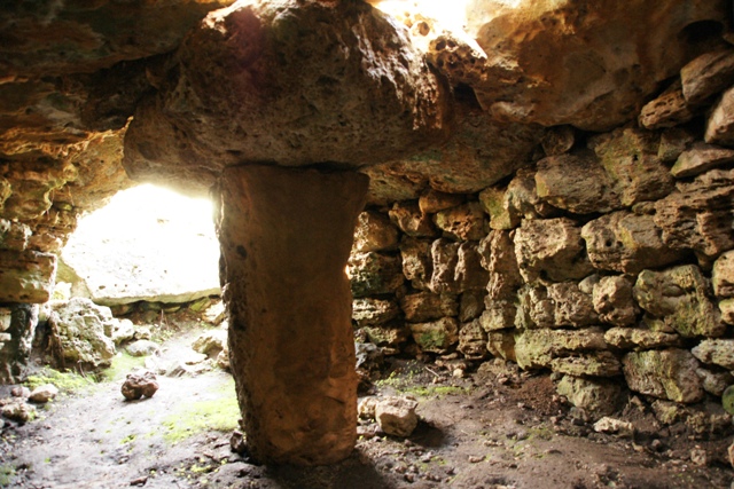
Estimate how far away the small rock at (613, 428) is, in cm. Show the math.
Edges: (593, 423), (634, 430)
Physical span ≈ 27.1 cm
Span in pixels = sqrt((634 - 593)^2 + (430 - 423)^2) = 42 px
Focal length ≈ 490 px
Depth = focal length * physical span / span in pixels = 490 * 27.1 / 42 = 316.2 cm
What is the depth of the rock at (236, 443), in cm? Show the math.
Edges: (236, 429), (239, 455)
Physical span ≈ 13.3 cm
Span in pixels = sqrt((239 - 236)^2 + (455 - 429)^2) = 26 px
Depth = focal length * physical span / span in pixels = 490 * 13.3 / 26 = 250.7 cm
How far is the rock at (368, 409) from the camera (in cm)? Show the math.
Edges: (368, 396), (368, 419)
Physical span ≈ 14.2 cm
Span in pixels = 419 - 396 = 23 px
Depth = focal length * physical span / span in pixels = 490 * 14.2 / 23 = 302.5 cm
